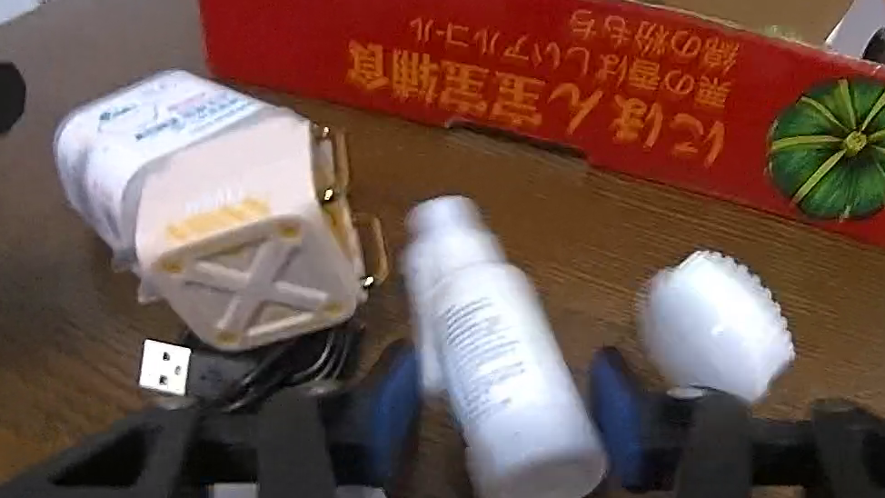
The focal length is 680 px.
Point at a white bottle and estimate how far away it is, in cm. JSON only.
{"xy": [532, 445], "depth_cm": 11.4}
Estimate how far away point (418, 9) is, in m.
0.251
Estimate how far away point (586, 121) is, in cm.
25.4
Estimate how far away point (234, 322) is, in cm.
14.7
